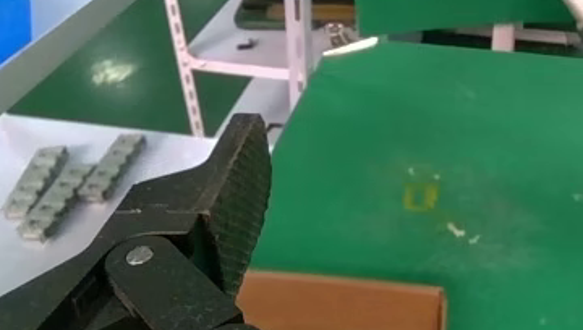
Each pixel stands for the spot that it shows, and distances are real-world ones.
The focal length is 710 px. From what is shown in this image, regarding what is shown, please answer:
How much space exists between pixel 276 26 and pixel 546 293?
137.1cm

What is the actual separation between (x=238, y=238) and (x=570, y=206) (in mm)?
585

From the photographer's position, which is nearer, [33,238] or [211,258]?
[211,258]

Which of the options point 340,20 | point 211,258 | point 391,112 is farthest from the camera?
point 340,20

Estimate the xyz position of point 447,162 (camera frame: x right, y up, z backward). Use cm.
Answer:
(16.2, 0.2, -71.9)

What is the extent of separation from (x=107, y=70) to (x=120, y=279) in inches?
96.40

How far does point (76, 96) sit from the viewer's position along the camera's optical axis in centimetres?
236.2

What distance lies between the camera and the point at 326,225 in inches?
26.45

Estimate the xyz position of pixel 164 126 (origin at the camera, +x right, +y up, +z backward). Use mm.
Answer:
(-362, 118, -2211)

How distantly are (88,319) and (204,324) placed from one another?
22mm

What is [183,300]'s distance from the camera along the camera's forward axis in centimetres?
10.4

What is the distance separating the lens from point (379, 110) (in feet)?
2.62

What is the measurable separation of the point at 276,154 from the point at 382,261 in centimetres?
18.7

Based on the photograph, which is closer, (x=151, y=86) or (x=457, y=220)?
(x=457, y=220)

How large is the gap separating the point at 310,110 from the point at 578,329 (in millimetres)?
385

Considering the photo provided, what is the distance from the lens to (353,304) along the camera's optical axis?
547mm

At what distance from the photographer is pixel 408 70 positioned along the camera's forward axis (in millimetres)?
858

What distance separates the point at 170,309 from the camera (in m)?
0.10

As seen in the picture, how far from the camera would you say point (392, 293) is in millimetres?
531

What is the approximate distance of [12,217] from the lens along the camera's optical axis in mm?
843

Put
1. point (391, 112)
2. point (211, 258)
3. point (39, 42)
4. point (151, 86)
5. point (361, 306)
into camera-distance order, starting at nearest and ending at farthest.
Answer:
point (211, 258) → point (39, 42) → point (361, 306) → point (391, 112) → point (151, 86)

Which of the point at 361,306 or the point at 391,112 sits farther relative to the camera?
the point at 391,112

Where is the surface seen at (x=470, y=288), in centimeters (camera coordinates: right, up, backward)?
(15.2, -10.6, -59.4)
